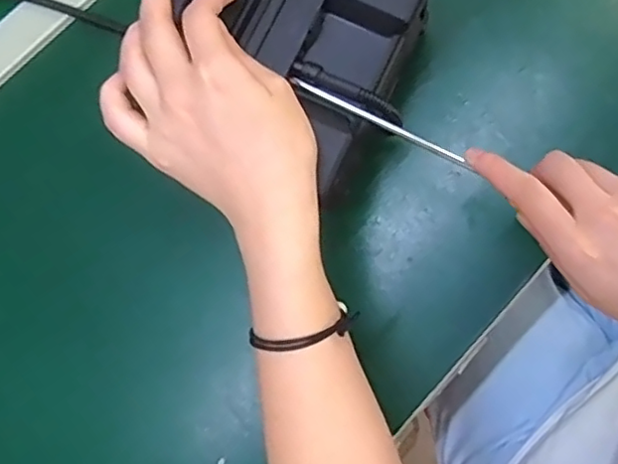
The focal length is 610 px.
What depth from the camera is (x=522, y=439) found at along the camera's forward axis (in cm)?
52.4

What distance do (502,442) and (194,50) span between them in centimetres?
41.6

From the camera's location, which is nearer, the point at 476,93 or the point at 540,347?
the point at 476,93

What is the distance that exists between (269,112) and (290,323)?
0.110 metres

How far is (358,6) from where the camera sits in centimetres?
35.7

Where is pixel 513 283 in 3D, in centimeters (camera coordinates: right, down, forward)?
(14.0, 3.5, 41.1)

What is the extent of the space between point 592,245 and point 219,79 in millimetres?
208

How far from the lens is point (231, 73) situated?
0.314 metres

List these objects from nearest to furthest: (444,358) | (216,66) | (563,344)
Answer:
(216,66) < (444,358) < (563,344)

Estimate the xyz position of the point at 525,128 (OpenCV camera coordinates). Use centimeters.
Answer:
(15.8, -7.5, 42.2)

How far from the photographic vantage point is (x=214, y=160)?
0.327 meters

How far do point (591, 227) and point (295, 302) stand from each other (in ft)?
0.522

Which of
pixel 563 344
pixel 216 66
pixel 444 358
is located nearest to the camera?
pixel 216 66

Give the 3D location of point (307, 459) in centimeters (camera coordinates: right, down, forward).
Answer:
(0.3, 11.5, 34.5)

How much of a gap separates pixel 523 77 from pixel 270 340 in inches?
10.20

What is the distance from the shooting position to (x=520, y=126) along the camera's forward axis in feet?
1.387

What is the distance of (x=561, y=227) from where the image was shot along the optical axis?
30.6 centimetres

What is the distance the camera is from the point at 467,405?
571 millimetres

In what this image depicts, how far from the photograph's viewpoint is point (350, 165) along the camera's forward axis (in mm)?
418

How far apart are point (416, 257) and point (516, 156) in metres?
0.102

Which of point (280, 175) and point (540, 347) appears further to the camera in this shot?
point (540, 347)

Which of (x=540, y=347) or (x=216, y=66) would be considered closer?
(x=216, y=66)

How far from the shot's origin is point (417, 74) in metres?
0.444
